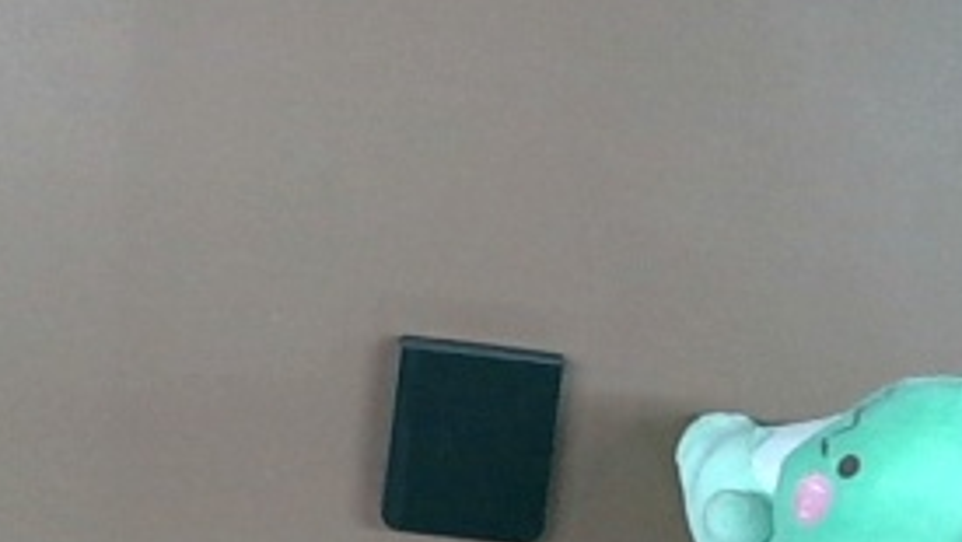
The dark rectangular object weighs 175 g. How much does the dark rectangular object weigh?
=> 175 g
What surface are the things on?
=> They are on a plain, smooth grey-brown surface.
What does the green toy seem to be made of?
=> Soft plush fabric
How far should the jaws open to grab the small black phone seen at (470, 438)?
=> 0.075 metres
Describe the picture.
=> A dark, flat rectangular object lies on a plain grey-brown surface, with a green plush toy with a pink cheek partly in view at the lower right.
